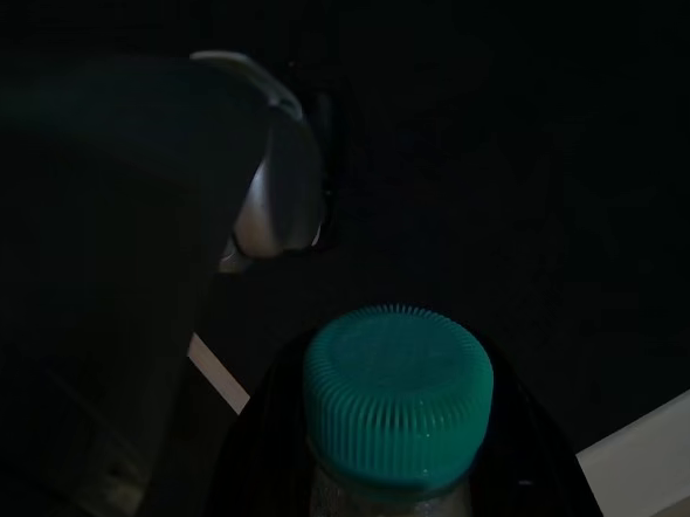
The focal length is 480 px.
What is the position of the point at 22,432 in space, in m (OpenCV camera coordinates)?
(-0.048, 0.026, 0.070)

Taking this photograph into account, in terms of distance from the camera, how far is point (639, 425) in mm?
626

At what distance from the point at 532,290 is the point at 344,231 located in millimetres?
247

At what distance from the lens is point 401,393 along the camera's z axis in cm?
6.4

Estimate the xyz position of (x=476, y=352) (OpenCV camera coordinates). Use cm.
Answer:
(2.0, 1.4, 7.1)

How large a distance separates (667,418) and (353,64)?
0.598 metres

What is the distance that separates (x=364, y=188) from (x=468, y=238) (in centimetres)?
14.2

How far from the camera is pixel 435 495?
6.5 cm

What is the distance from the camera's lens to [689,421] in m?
0.618

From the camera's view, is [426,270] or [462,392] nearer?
[462,392]

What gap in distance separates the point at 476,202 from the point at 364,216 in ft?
0.448

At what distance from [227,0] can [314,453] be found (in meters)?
0.549

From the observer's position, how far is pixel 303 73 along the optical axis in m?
0.528

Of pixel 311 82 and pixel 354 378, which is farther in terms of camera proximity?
pixel 311 82

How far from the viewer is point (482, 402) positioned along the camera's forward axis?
0.066 meters

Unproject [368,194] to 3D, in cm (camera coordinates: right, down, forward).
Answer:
(2.9, -7.7, 56.9)

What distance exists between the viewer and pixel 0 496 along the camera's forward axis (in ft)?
0.216

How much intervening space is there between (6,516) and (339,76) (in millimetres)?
524

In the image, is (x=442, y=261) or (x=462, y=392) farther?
(x=442, y=261)

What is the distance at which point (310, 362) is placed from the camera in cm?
6.9

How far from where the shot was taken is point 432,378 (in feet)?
0.218
